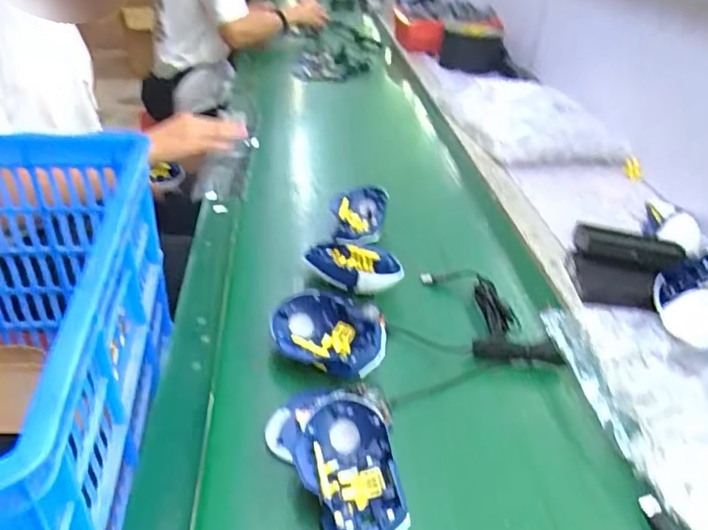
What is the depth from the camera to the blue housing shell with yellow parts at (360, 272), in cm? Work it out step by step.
Edge pixels: (305, 262), (404, 273)
True span across the view ≈ 12.0 cm
Span in the image = sqrt((404 - 305)^2 + (273 - 262)^2) = 100 px
Focal length ≈ 560 px
Distance from the camera = focal length * true span / span in the image = 560 * 12.0 / 100 = 67.2 cm
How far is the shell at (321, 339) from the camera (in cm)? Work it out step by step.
Edge pixels: (270, 318), (386, 349)
True span across the view ≈ 12.1 cm
Span in the image = sqrt((386 - 270)^2 + (349 - 318)^2) = 120 px
Distance from the camera = focal length * true span / span in the image = 560 * 12.1 / 120 = 56.5 cm
